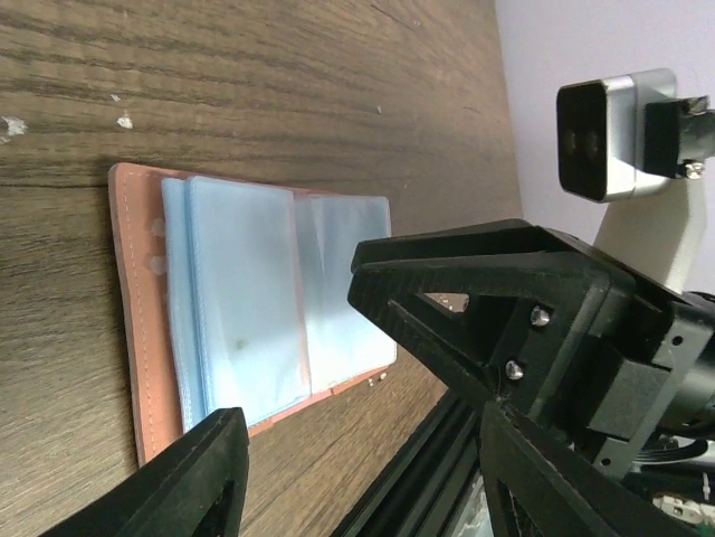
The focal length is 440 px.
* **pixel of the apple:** apple not visible
